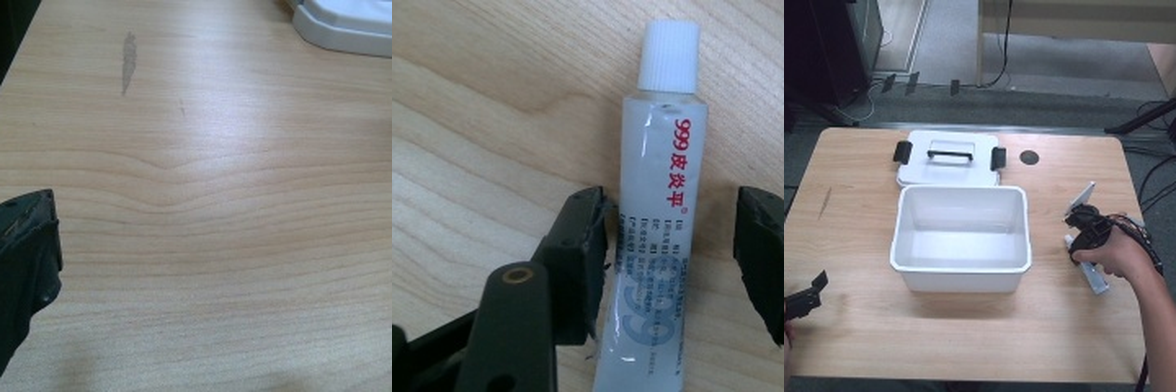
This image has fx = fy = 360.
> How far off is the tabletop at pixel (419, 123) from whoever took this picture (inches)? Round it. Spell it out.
Four inches
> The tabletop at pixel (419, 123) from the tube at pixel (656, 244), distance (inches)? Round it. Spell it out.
Three inches
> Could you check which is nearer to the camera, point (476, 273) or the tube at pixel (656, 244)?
The tube at pixel (656, 244)
